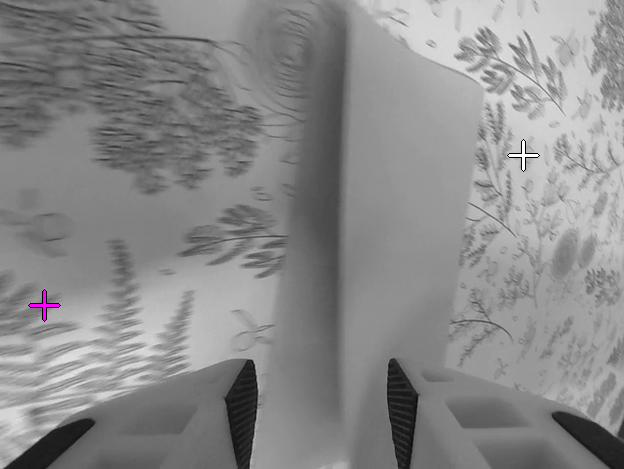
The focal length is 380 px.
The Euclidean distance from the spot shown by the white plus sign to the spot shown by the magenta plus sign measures 9.2 inches.
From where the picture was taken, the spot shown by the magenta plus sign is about 4.1 inches away.
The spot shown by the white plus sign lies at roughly 8.6 inches from the camera.
